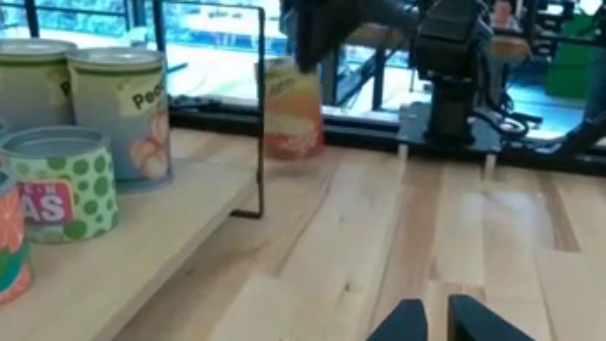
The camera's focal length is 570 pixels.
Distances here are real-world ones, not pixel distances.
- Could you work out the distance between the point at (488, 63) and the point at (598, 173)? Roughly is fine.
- approx. 19 centimetres
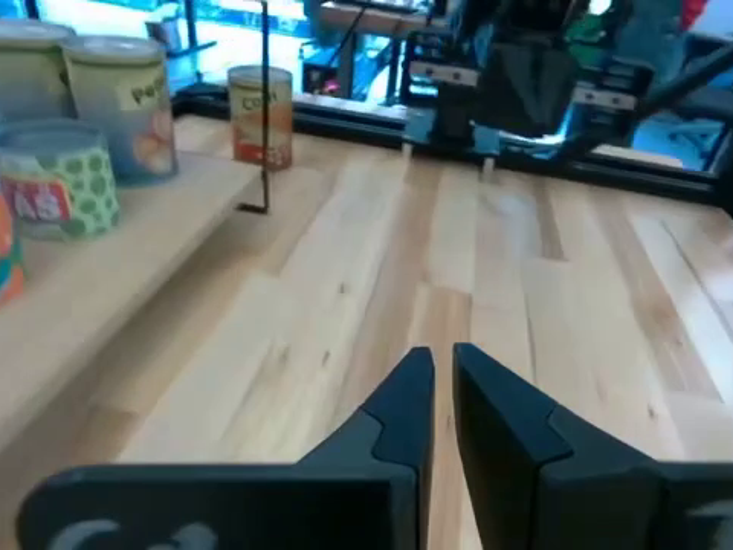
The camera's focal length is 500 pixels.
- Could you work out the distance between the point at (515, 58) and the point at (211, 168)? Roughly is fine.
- approx. 27 centimetres
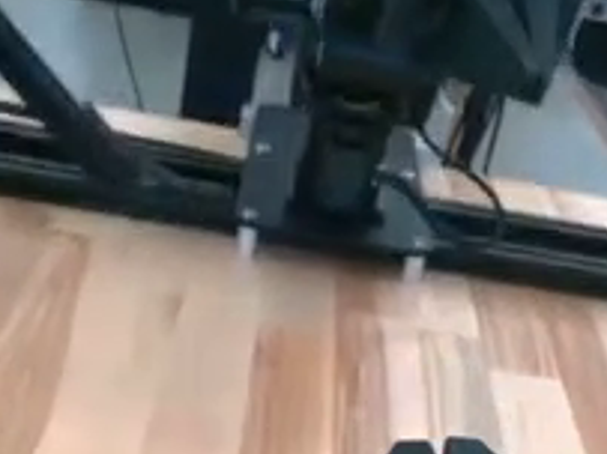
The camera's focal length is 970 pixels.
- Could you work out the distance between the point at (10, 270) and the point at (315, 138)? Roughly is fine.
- approx. 19 centimetres
